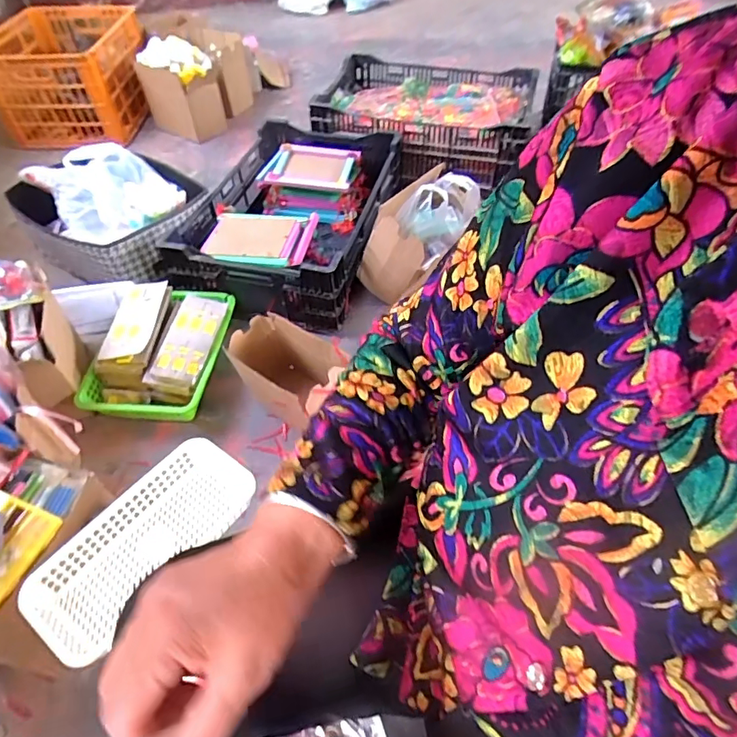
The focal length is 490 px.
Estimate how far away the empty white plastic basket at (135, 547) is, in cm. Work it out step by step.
Endpoints: (40, 639), (227, 453)
Physical span ≈ 32.9 cm
Span in pixels = √((227 − 40)² + (639 − 453)²) = 264 px
Depth = focal length × physical span / span in pixels = 490 × 32.9 / 264 = 61.1 cm
